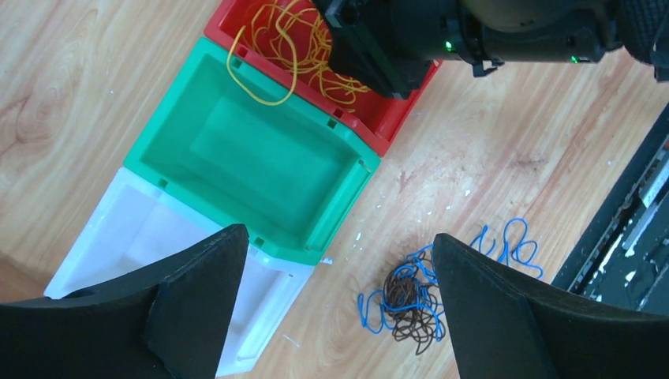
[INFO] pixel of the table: (x=489, y=158)
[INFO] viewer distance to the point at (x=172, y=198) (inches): 10.6
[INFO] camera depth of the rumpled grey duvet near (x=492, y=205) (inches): No rumpled grey duvet visible.
